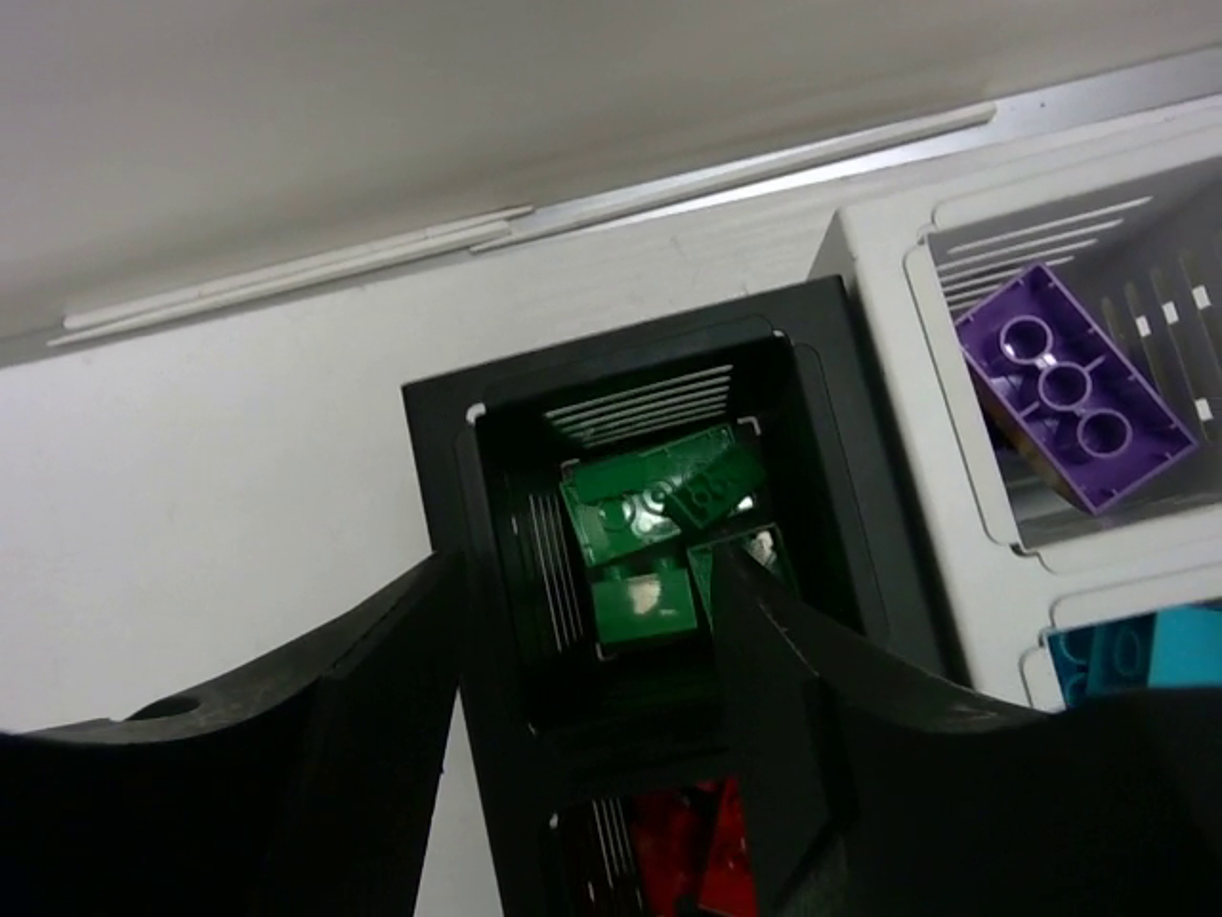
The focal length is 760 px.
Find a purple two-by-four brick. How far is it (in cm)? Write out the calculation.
Location: (1062, 392)
Opposite edges: (987, 301), (1140, 484)
Apparent span = √((1140 − 987)² + (484 − 301)²) = 239 px
Physical span ≈ 6.3 cm
Depth = focal length × physical span ÷ apparent span = 760 × 6.3 ÷ 239 = 20.0 cm
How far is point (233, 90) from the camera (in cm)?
23.3
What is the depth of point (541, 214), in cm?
33.0
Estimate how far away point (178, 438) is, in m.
0.327
